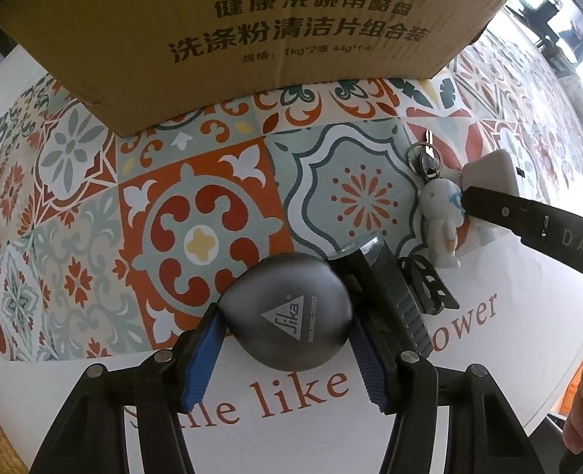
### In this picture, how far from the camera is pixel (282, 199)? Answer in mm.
About 132mm from the camera.

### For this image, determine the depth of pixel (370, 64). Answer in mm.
Its depth is about 126mm.

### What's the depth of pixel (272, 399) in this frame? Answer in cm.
Roughly 12.0cm from the viewpoint.

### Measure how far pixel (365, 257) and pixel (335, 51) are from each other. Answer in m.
Around 0.112m, point to point.

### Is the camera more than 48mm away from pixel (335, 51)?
yes

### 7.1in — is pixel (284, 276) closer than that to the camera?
yes

